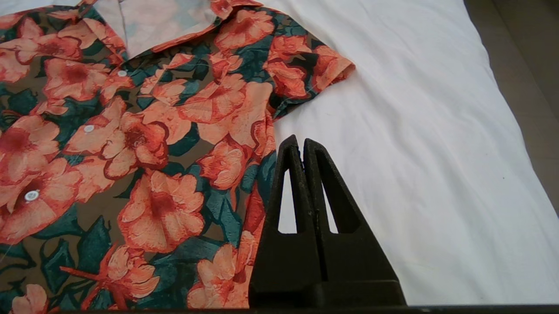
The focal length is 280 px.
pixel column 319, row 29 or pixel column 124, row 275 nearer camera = Pixel column 124, row 275
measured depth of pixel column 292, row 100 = 0.38 meters
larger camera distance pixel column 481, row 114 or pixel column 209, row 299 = Pixel column 481, row 114
